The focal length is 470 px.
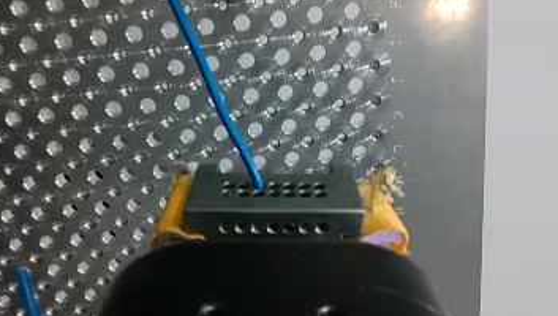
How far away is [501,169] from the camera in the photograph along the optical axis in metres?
0.29

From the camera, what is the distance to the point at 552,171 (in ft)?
0.97

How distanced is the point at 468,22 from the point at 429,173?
87 millimetres

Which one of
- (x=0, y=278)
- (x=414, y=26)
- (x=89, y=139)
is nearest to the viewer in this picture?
(x=414, y=26)

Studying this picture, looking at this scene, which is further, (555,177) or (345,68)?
(555,177)

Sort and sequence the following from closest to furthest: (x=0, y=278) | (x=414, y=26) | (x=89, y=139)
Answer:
(x=414, y=26), (x=89, y=139), (x=0, y=278)

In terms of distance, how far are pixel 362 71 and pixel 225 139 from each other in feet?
0.29

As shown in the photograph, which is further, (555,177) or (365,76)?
(555,177)

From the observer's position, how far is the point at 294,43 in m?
0.27

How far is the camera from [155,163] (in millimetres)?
285

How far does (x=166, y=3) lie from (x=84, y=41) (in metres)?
0.05

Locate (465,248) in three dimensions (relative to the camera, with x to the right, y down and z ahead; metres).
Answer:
(0.118, 0.057, 0.301)

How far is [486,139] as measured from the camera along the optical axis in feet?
0.94

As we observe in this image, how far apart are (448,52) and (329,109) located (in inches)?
2.84

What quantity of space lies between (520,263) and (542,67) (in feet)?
0.42

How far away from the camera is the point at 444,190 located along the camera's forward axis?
0.29m

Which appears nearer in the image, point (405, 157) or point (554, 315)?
point (405, 157)

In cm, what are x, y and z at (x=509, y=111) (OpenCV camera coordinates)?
(13.7, -2.8, 28.4)

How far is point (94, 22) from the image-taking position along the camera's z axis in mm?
263

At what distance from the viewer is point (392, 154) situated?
0.28 m

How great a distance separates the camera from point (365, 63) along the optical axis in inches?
10.56

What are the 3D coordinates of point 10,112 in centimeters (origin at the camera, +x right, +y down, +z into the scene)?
(-15.8, -2.6, 27.7)

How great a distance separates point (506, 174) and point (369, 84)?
10.6cm
